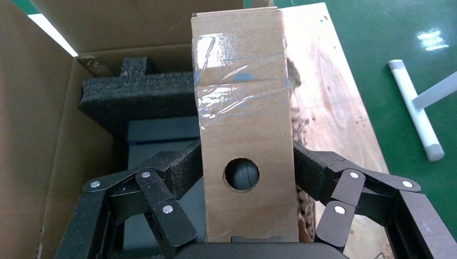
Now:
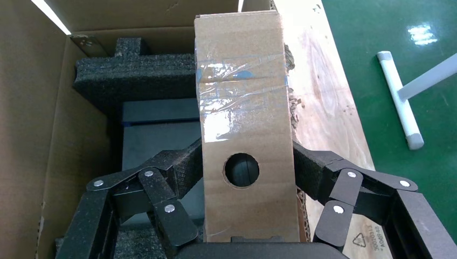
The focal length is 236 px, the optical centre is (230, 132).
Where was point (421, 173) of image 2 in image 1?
[443, 186]
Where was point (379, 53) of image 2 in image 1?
[390, 62]
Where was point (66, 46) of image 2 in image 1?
[72, 68]
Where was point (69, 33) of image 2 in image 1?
[76, 54]
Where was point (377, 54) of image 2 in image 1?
[388, 63]
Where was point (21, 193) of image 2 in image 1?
[20, 221]
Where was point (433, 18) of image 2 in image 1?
[444, 24]
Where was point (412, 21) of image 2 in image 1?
[422, 29]
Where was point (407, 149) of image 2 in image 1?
[425, 160]
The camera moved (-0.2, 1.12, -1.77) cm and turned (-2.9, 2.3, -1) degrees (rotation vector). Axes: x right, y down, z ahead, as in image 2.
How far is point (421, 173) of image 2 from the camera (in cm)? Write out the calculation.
Same point in image 1: (443, 186)
Lens distortion: small
Corrected for the turn = (443, 186) rotated by (2.9, -2.3, 1) degrees = (424, 175)
Disparity in x = 424 - 421 = 3 px, too small to triangulate
Depth: about 121.4 cm
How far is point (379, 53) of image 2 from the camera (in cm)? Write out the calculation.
Same point in image 1: (390, 62)
Lens distortion: small
Corrected for the turn = (390, 62) rotated by (2.9, -2.3, 1) degrees = (380, 54)
Disparity in x = 380 - 379 = 1 px, too small to triangulate
Depth: about 133.5 cm
